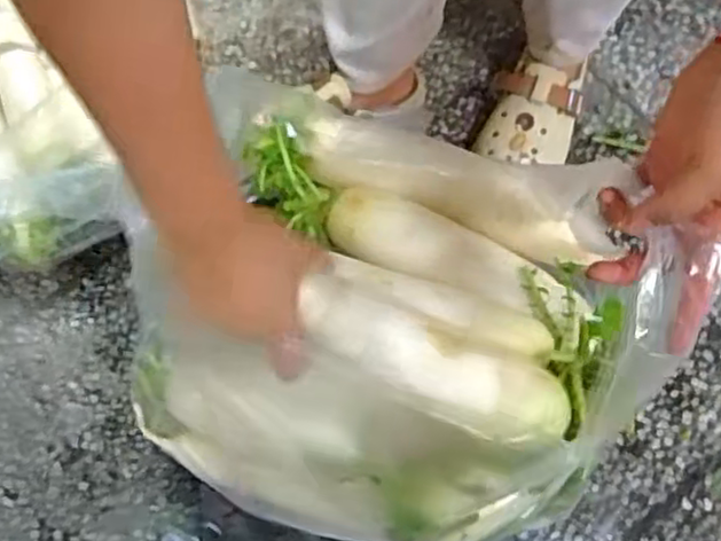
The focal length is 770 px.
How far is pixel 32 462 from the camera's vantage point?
81.8cm

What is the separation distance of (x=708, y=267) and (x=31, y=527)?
703mm

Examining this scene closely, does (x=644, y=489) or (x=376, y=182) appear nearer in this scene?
(x=376, y=182)

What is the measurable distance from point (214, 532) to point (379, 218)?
33.7cm

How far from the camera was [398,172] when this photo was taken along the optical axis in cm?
71.1

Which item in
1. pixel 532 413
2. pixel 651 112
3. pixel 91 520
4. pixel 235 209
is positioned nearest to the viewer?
pixel 235 209

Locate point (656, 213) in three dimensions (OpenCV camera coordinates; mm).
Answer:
(158, -31, 420)

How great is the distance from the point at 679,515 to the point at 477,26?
0.620 m

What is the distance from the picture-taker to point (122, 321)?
0.869 metres

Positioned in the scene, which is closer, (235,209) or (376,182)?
(235,209)

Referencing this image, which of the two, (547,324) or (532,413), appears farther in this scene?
(547,324)

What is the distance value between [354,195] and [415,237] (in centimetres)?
6.8

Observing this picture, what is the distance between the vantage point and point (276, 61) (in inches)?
38.36

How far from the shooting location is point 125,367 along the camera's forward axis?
2.804ft

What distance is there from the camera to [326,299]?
52.5cm

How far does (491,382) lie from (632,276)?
0.140m

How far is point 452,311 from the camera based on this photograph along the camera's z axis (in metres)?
0.584

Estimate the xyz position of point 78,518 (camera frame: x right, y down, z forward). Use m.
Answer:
(-0.296, 0.260, 0.801)

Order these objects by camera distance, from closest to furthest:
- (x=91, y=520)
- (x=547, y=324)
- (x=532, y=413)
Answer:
(x=532, y=413), (x=547, y=324), (x=91, y=520)

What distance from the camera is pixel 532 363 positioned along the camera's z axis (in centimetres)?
59.6

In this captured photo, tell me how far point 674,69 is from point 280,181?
58.2 centimetres

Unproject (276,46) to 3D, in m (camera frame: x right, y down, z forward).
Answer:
(-0.108, -0.289, 0.980)

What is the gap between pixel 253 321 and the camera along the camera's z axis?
0.470m
